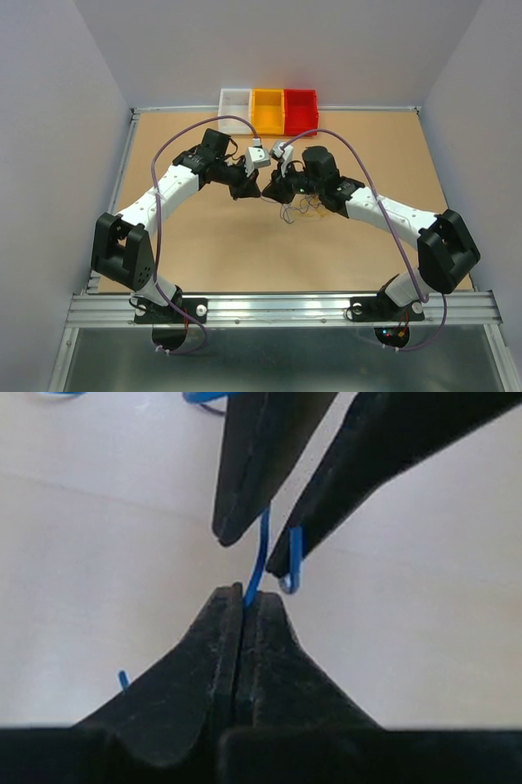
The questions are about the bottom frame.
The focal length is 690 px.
**Question:** For this image, determine the depth of the spot at (472,654). I need it in inches. Just the number.
**Answer:** 12.6

**Question:** How much distance separates the camera from the spot at (299,531) (inches)? Just the number.
**Answer:** 4.7

**Question:** Seen from the camera, which is farther off, the spot at (492,522) or the spot at (220,707)?
**Answer:** spot at (492,522)

**Question:** Tell me how far into the scene the spot at (101,526) sits, measured from the camera. I need it in inches. Just the number.
**Answer:** 11.6

**Question:** Depth of the spot at (458,572) from the viewer (inches)? Just the number.
**Answer:** 12.5

**Question:** Let me know the depth of the spot at (519,510). I need it in inches. Just the number.
**Answer:** 12.7

